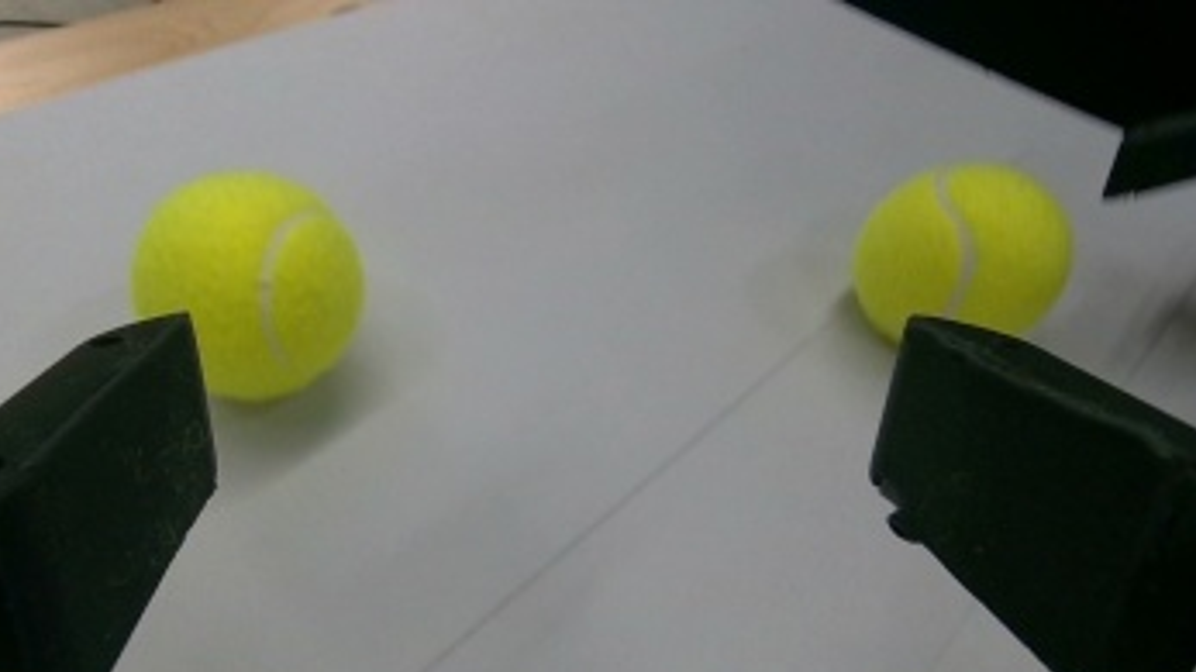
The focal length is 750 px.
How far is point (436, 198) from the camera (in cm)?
30.9
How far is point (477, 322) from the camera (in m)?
0.27
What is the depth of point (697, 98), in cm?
38.6
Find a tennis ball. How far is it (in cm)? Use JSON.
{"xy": [246, 260], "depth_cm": 19.3}
